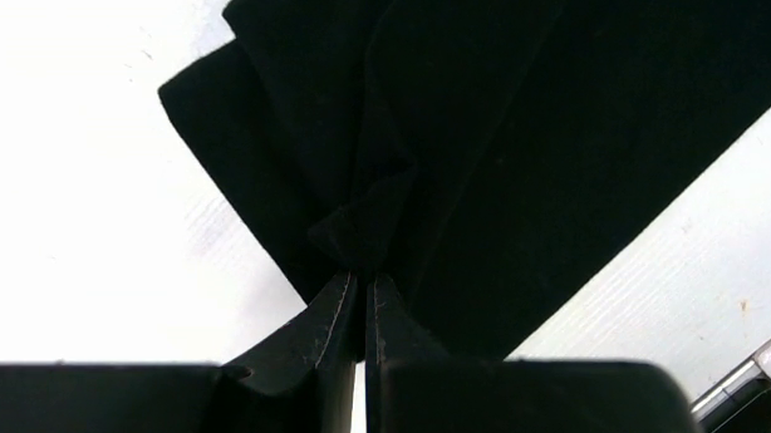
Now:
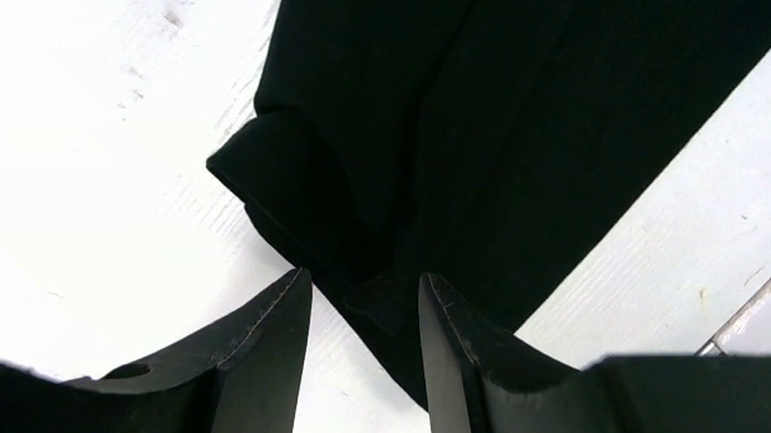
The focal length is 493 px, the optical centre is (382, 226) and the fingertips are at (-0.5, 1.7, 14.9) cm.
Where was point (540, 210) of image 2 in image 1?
[568, 202]
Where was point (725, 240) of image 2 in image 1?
out of view
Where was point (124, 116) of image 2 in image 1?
[133, 76]
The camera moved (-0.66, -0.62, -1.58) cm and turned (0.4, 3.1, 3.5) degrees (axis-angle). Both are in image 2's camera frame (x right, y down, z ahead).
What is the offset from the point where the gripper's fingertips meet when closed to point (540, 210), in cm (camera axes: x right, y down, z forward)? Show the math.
Same point in image 1: (568, 202)
Lens distortion: small
Without the rotation = (568, 202) rotated by (-0.4, -3.1, -3.5) degrees = (536, 196)
Parallax in y = 196 - 210 = -14 px
Pixels from centre = 196 - 226 = -30 px
Depth = (focal length * move down - pixels from centre * move ahead) / parallax = (493 * (-0.62) - (-30) * (-1.58)) / (-14) = (-305.66 - 47.4) / (-14) = -353.06 / (-14) = 25.2 cm
Right of the camera = (x - centre x) * depth / focal length = (540 - 382) * 25.2 / 493 = 8.1 cm
Down from the camera = (y - centre y) * depth / focal length = (210 - 226) * 25.2 / 493 = -0.8 cm
From the fingertips = (right, down, depth) - fingertips = (8.1, -0.8, 25.2) - (-0.5, 1.7, 14.9) = (8.6, -2.5, 10.3) cm
If I closed now, would that point be between the fingertips? no
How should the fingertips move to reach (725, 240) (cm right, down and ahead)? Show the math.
Same point in image 1: out of view, so can't triangulate
Estimated depth: about 26.6 cm
Right of the camera: about 18.8 cm
Down from the camera: about 0.8 cm
From the fingertips = (right, down, depth) - fingertips = (18.8, 0.8, 26.6) - (-0.5, 1.7, 14.9) = (19.3, -0.9, 11.7) cm
If I closed now, would that point be between the fingertips? no
